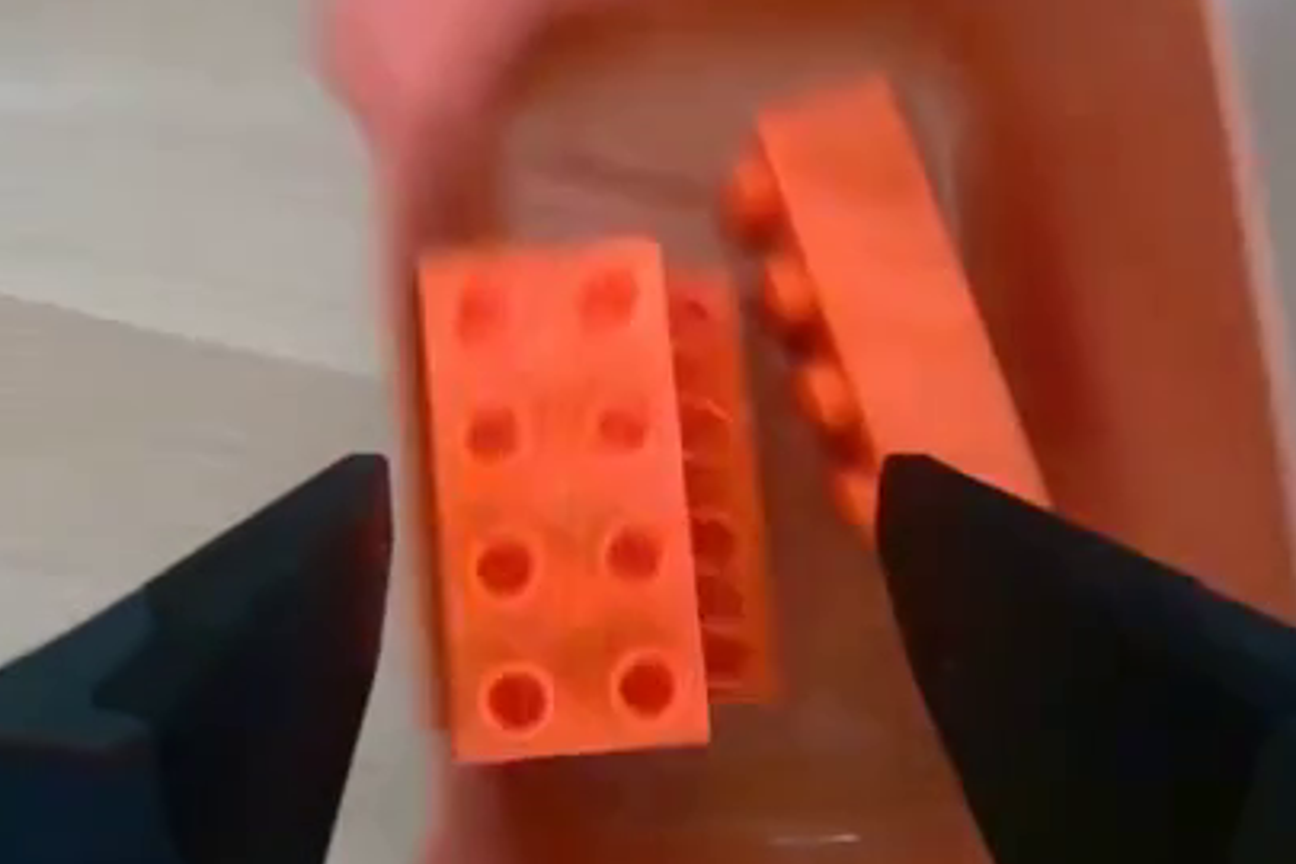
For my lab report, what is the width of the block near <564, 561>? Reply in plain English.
The block near <564, 561> has a width of 3.3 cm.
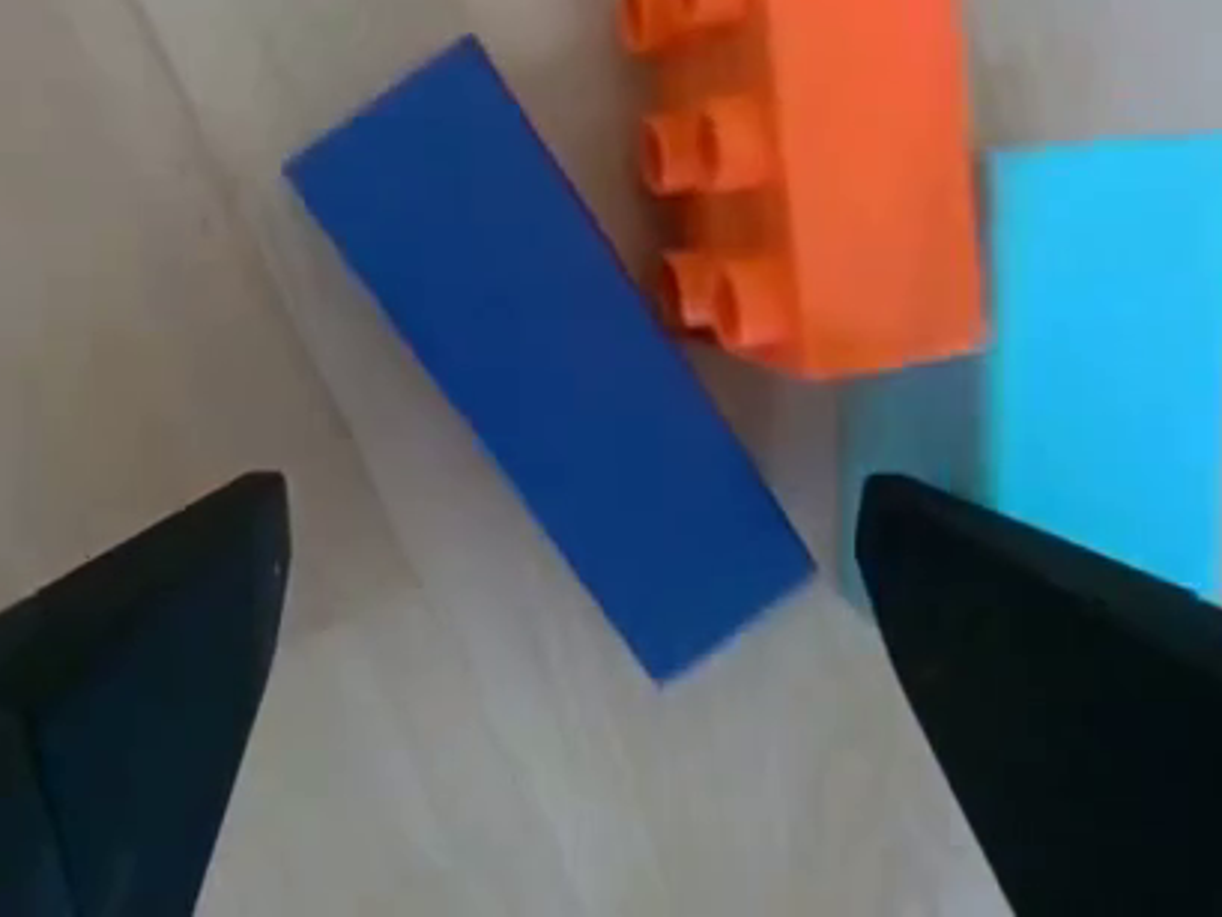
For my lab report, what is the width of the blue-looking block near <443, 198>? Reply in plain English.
The blue-looking block near <443, 198> has a width of 2.4 cm.
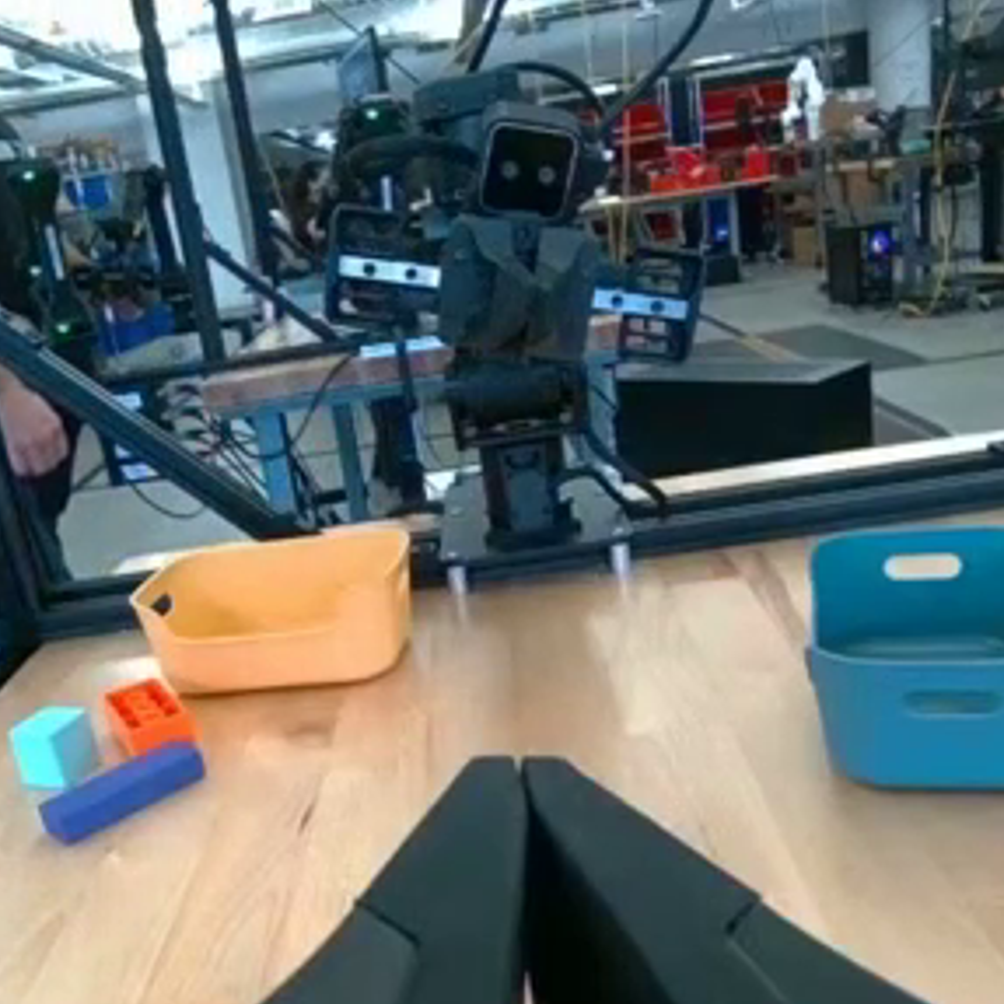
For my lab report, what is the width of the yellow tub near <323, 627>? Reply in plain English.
The yellow tub near <323, 627> has a width of 14.9 cm.
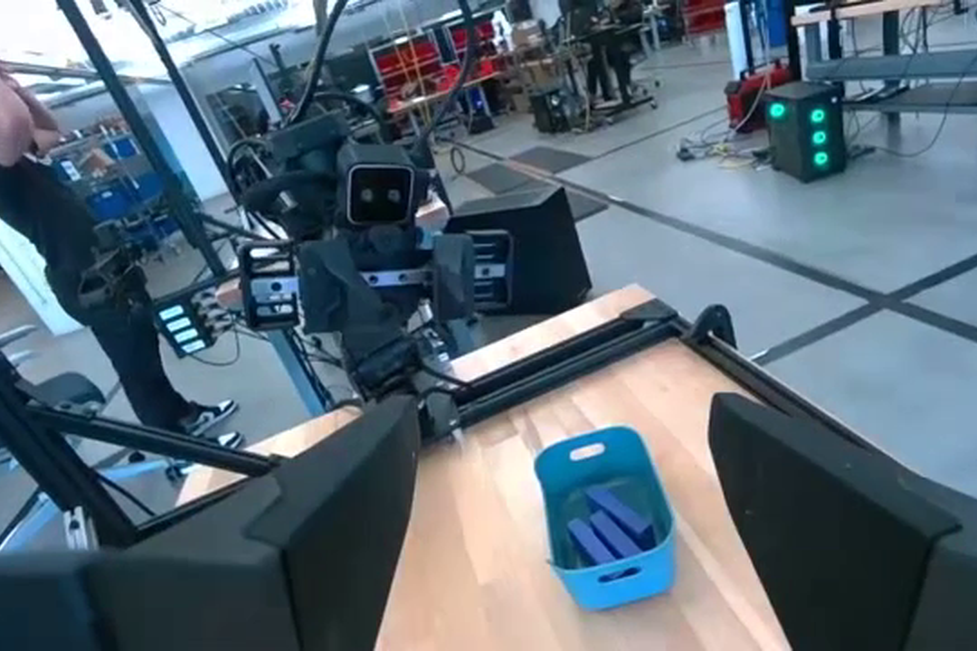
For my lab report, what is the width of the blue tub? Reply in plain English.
The blue tub has a width of 10.8 cm.
